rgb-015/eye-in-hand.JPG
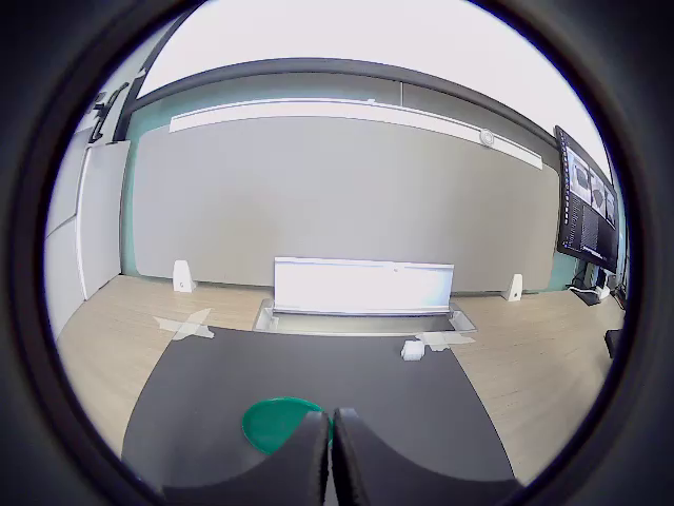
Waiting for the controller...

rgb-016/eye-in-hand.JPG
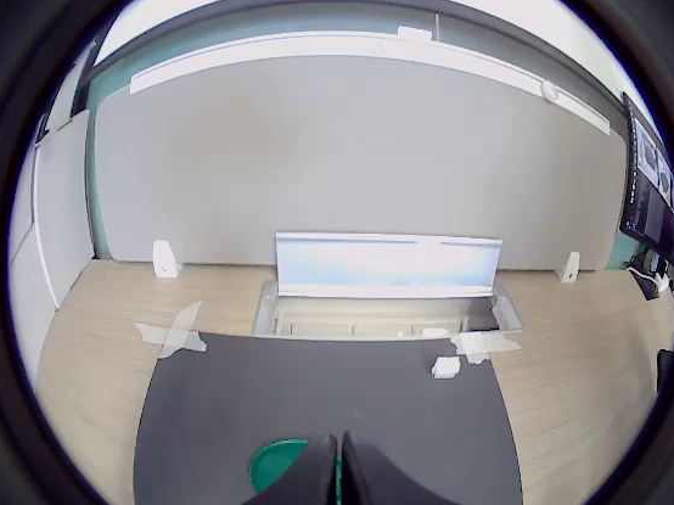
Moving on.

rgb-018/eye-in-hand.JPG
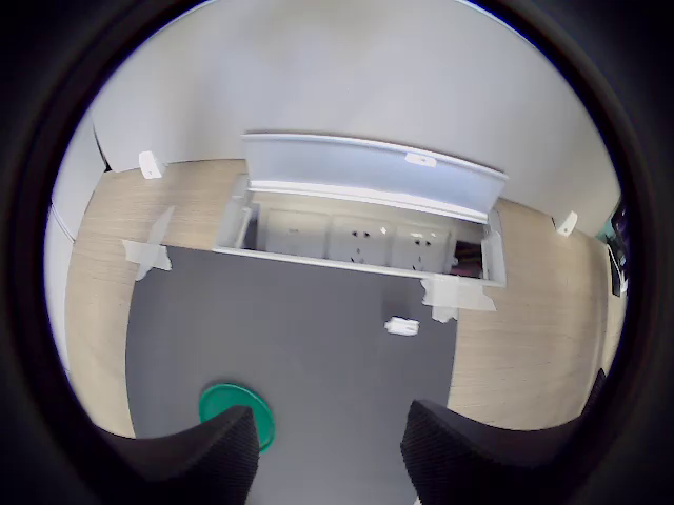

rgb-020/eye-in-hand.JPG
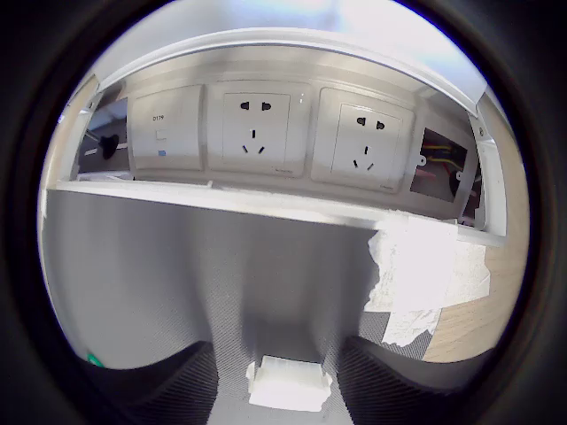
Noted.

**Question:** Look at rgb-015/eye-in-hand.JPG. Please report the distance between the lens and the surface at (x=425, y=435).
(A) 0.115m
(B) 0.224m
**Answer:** B

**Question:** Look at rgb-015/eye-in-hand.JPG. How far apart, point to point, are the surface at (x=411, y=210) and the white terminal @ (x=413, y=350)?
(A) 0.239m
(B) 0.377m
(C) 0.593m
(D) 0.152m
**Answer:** A

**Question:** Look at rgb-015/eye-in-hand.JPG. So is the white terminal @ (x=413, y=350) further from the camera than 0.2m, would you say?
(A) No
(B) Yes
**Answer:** B

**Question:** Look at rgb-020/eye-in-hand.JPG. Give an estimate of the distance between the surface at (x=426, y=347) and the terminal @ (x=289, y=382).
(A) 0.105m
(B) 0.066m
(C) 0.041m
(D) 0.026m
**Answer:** B

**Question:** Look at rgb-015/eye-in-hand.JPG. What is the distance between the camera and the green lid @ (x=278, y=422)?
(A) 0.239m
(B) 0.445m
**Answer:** A

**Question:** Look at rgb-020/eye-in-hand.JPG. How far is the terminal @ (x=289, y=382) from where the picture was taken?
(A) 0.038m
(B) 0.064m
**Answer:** B

